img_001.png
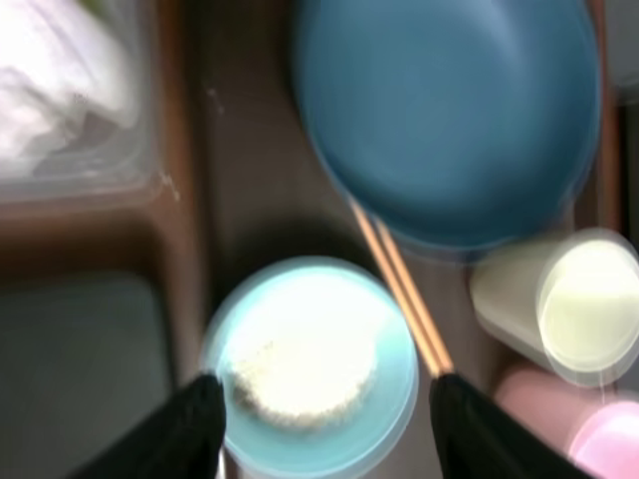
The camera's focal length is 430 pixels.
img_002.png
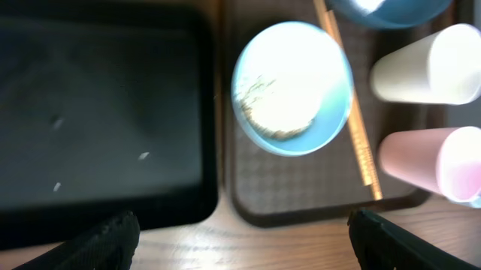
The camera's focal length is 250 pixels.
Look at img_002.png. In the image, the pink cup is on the right.
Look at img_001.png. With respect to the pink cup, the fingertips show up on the left side of the frame.
